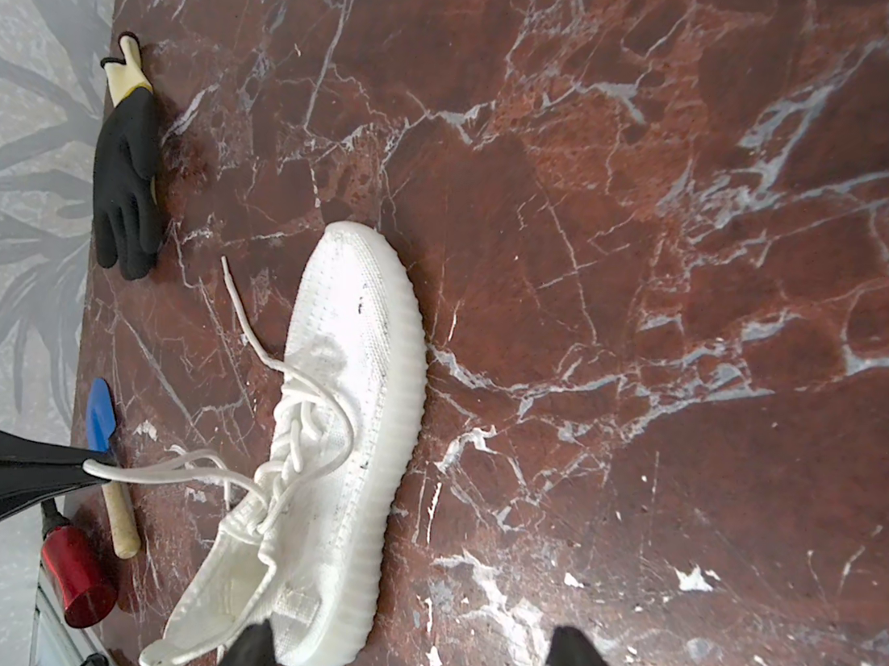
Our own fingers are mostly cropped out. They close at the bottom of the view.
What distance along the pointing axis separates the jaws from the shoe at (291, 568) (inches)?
5.7 in from the fingertips.

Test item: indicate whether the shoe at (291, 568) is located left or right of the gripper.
The shoe at (291, 568)? left.

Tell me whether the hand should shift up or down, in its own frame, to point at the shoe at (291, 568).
The gripper should go down.

